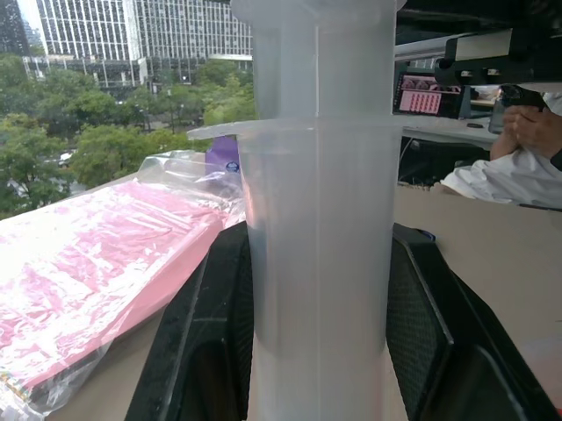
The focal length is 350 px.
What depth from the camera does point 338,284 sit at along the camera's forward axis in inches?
3.01

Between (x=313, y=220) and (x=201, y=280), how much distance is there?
1.02 inches

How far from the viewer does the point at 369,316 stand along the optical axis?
3.19 inches

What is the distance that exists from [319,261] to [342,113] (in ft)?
0.10

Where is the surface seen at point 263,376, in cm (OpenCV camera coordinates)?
(-0.5, 4.5, 9.3)

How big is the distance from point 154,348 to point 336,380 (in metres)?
0.05

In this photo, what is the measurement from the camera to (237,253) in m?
0.08

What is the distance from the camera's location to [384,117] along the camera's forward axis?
70mm

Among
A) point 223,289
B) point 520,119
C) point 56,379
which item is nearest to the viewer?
point 223,289

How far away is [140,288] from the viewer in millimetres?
299

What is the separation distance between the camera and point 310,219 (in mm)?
73

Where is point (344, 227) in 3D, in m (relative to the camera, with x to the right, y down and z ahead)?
(0.013, 0.003, 0.073)

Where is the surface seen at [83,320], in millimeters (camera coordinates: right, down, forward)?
(-153, 85, 264)

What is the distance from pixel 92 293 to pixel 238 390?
0.28 metres

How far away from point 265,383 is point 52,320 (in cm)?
24.4

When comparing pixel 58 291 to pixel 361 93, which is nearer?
pixel 361 93

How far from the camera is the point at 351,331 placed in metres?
0.08

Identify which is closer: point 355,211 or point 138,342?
point 355,211

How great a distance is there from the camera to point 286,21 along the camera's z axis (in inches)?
2.73

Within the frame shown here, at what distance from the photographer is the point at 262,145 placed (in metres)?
0.07

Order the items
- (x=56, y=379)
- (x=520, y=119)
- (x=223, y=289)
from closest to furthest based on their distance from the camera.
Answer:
(x=223, y=289) → (x=56, y=379) → (x=520, y=119)

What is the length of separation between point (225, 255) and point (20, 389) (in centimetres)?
22.8
